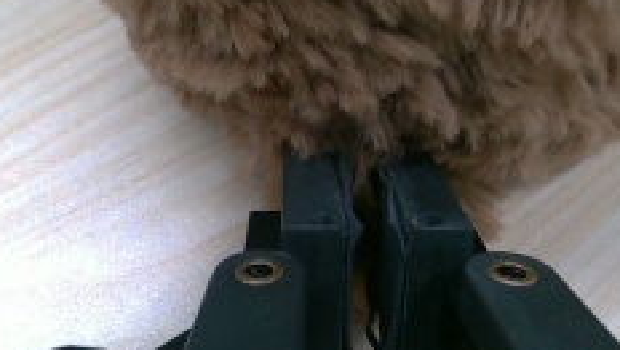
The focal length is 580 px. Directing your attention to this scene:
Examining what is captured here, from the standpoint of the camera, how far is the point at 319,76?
0.257 feet

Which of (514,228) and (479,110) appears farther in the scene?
(514,228)

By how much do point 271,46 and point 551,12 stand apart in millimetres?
36

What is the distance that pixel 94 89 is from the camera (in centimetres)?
13.7

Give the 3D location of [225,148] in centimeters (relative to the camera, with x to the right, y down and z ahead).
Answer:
(-1.9, -0.6, 12.9)

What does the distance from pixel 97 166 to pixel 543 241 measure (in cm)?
9.5

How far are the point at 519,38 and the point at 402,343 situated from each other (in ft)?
0.145

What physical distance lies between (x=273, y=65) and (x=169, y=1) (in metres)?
0.016

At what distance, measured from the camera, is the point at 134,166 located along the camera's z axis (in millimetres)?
126

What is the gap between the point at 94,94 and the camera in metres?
0.136

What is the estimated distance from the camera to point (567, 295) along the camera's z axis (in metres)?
0.066

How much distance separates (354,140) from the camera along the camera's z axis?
87mm

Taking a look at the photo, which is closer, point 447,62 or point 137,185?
point 447,62

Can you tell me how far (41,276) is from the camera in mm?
113

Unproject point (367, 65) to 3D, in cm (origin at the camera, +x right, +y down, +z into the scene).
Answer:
(0.8, -1.5, 7.7)

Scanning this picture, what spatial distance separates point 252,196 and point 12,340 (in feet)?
0.172

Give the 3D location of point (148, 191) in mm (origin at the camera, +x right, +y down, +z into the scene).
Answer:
(-34, 3, 123)

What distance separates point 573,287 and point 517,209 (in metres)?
0.018

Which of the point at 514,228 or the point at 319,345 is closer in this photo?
the point at 319,345

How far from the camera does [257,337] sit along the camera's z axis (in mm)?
59

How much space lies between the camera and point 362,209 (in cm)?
9.2
